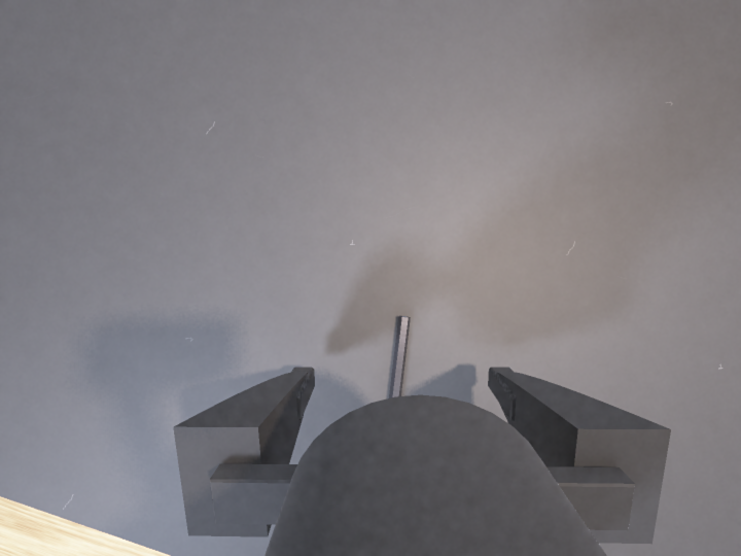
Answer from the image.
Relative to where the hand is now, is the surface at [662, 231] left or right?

Right.

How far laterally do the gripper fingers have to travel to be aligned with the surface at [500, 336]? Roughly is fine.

Right by 5 centimetres.

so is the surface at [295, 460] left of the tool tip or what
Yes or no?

Yes.

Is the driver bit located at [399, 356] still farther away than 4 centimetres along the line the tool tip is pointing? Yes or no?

No.

